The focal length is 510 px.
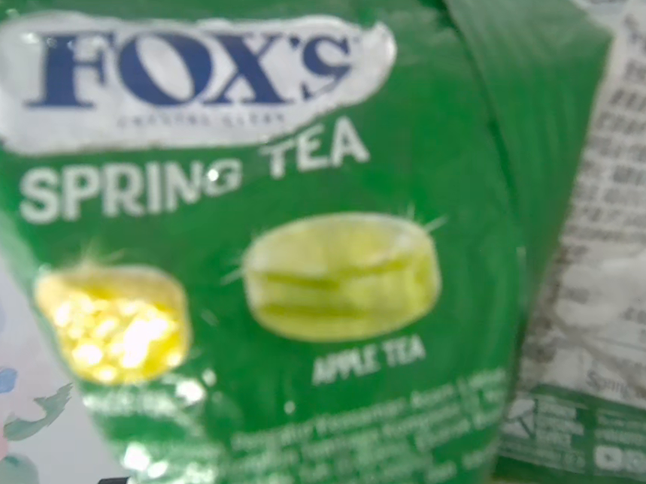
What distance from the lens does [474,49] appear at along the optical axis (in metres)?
0.06

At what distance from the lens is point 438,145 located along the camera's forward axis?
5.9 cm

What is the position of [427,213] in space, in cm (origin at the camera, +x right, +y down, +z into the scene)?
(1.2, -0.3, 5.9)

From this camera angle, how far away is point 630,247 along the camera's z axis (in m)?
0.07

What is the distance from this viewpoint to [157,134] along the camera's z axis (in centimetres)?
5.5

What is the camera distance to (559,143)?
63 mm

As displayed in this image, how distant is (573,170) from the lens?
0.06 meters

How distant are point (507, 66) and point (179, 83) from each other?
0.04m

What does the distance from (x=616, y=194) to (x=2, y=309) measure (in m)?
0.78

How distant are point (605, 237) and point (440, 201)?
0.03 metres

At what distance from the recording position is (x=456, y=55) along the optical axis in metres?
0.06

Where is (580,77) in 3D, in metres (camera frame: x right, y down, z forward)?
(0.034, -0.020, 0.062)

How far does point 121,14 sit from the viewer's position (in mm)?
57

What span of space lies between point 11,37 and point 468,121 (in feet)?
0.16

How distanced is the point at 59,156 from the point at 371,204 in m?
0.03

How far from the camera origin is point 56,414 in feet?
2.38

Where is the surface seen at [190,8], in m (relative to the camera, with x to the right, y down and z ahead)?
(-0.015, -0.025, 0.058)

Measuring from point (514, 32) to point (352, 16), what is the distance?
0.069 ft
